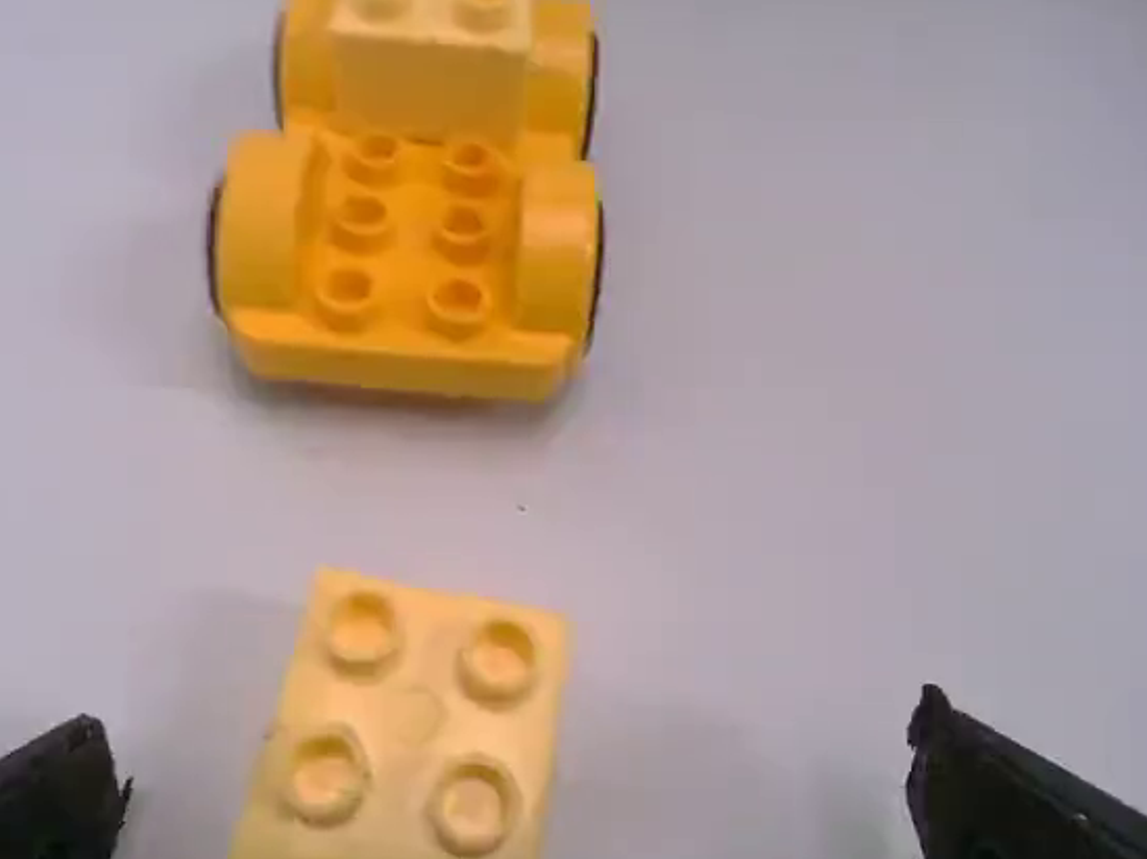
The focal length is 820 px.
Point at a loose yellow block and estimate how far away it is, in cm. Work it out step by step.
Location: (407, 755)
Endpoints: (259, 760), (547, 793)
Apparent size = sqrt((547 - 259)**2 + (793 - 760)**2) = 290 px
Physical size ~ 3.1 cm
Depth = focal length * physical size / apparent size = 820 * 3.1 / 290 = 8.8 cm
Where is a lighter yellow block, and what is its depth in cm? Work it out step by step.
Location: (428, 84)
Endpoints: (332, 48), (532, 48)
Apparent size = 532 - 332 = 200 px
Physical size ~ 3.2 cm
Depth = focal length * physical size / apparent size = 820 * 3.2 / 200 = 13.1 cm
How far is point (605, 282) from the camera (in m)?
0.160
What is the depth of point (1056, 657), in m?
0.127
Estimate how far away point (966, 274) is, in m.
0.171
